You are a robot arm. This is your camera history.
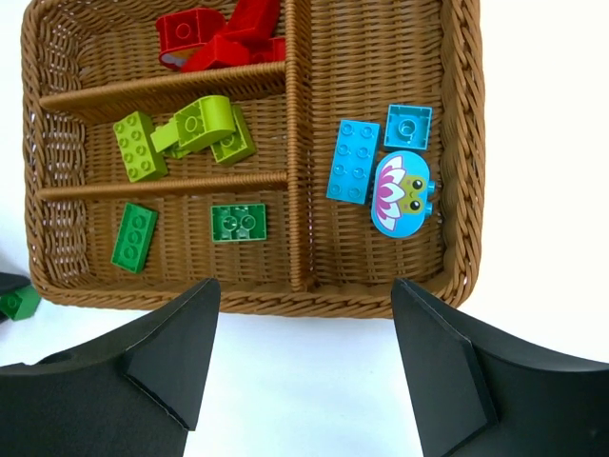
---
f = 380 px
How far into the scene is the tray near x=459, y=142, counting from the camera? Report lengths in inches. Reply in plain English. The camera is 9.6 inches from the tray near x=459, y=142.
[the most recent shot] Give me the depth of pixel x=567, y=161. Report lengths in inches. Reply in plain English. Close to 10.9 inches.
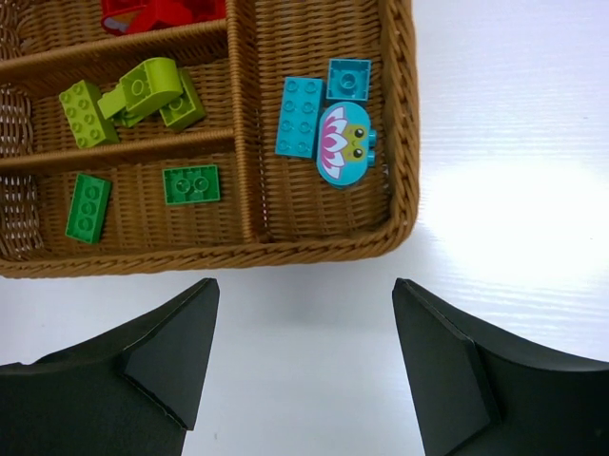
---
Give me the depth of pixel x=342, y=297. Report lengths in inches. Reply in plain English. Looks like 13.0 inches.
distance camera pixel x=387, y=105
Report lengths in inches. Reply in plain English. Somewhere near 11.1 inches.
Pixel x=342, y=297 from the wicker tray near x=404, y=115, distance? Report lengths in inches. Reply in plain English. They're about 6.3 inches apart.
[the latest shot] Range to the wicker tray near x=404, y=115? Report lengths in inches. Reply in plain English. I'd say 10.1 inches.
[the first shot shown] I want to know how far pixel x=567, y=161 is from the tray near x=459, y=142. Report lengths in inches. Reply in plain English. Approximately 4.0 inches.
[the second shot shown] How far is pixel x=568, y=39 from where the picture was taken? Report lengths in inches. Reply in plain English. About 11.1 inches.
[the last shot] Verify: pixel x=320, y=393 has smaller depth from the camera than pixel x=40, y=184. Yep
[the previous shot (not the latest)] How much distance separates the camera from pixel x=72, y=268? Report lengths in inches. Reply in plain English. Around 14.9 inches.
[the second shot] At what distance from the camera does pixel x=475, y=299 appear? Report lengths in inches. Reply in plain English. Its depth is about 12.0 inches.
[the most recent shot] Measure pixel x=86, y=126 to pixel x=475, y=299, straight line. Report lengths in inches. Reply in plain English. About 15.1 inches.
